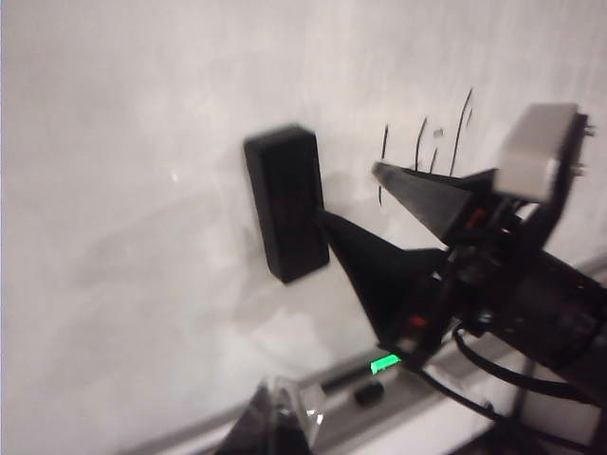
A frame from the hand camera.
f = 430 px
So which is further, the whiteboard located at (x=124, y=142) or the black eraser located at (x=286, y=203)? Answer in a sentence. Comparing the whiteboard located at (x=124, y=142) with the black eraser located at (x=286, y=203), the object at greater depth is the black eraser.
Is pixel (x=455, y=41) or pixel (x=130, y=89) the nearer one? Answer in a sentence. Comparing pixel (x=455, y=41) with pixel (x=130, y=89), the nearer to the camera is pixel (x=130, y=89).
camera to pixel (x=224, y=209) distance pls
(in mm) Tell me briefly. The distance from the camera to pixel (x=224, y=209) is 338 mm.
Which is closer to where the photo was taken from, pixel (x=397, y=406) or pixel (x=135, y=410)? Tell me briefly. Depth-wise, of pixel (x=397, y=406) and pixel (x=135, y=410), the nearer is pixel (x=135, y=410).
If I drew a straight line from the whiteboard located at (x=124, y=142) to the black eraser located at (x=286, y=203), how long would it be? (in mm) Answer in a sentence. Measured in 3D, the distance from the whiteboard located at (x=124, y=142) to the black eraser located at (x=286, y=203) is 124 mm.
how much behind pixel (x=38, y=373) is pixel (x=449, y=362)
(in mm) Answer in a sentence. From the viewpoint, pixel (x=449, y=362) is farther than pixel (x=38, y=373) by approximately 243 mm.
